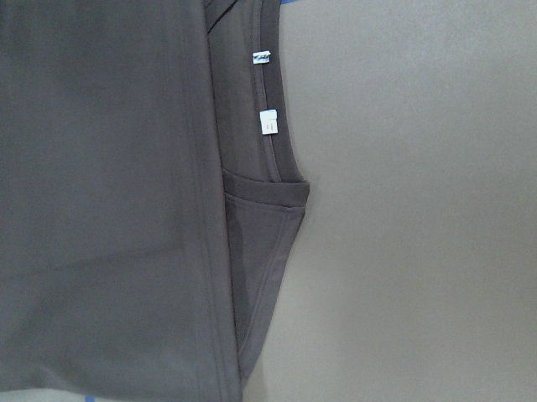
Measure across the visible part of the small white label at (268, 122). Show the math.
True size ≈ 1.9 cm
Opposite edges: (267, 110), (269, 134)
Apparent size = √((269 - 267)² + (134 - 110)²) = 24 px
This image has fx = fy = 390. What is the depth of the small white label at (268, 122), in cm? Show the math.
Distance = focal length × true size / apparent size = 390 × 1.9 / 24 = 30.9 cm
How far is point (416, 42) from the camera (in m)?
0.282
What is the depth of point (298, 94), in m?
0.302
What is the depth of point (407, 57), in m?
0.283
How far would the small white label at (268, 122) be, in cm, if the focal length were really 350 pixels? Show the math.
Distance = focal length × true size / apparent size = 350 × 1.9 / 24 = 27.7 cm
